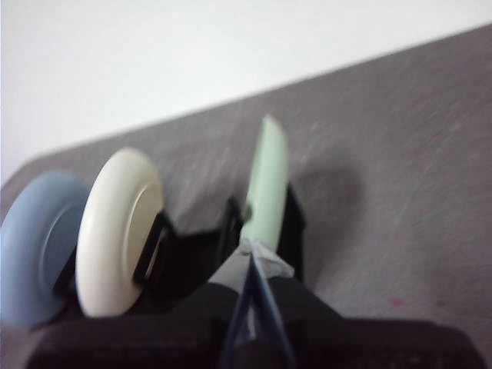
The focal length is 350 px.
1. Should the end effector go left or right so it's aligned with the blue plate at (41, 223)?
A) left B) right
A
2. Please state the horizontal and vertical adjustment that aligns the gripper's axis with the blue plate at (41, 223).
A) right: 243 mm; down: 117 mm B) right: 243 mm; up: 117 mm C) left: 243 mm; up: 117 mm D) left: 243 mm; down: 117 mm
D
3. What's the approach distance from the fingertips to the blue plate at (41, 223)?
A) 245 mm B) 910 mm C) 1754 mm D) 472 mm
A
